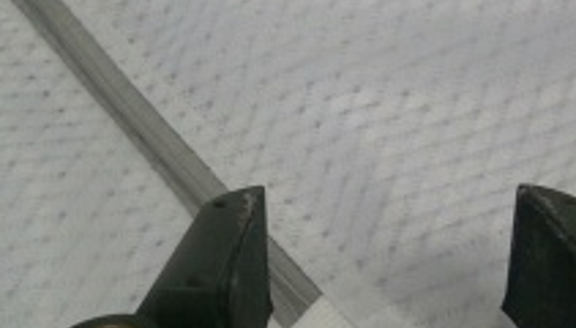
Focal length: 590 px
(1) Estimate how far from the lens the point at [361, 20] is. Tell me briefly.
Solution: Maybe 0.171m.
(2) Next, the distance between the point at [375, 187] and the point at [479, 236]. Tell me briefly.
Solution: Just about 0.029m.
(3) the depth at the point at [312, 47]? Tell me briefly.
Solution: Looks like 0.173m.
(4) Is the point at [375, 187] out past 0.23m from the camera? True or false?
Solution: false
